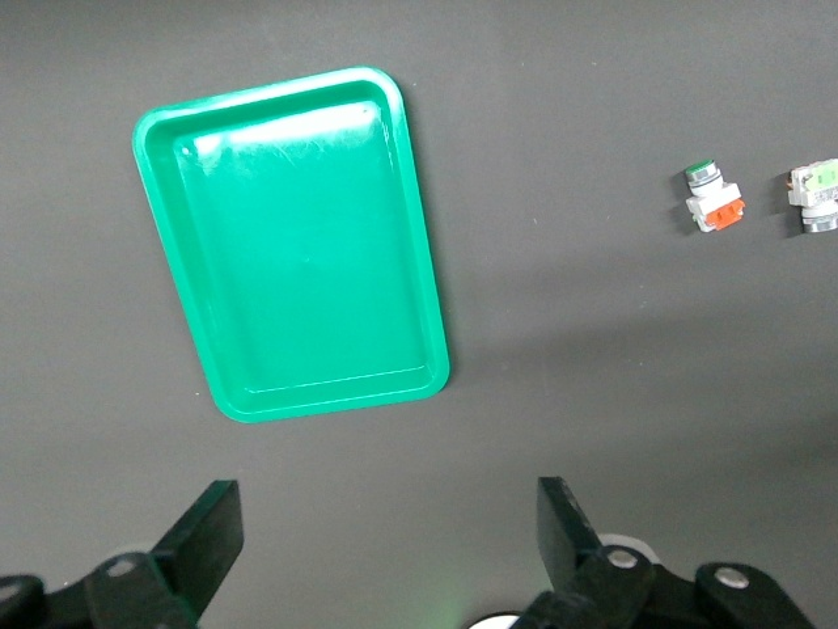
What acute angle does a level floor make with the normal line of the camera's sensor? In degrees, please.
approx. 73°

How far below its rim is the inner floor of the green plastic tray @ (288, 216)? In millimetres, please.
approx. 27 millimetres

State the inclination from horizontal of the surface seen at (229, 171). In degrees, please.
approx. 1°

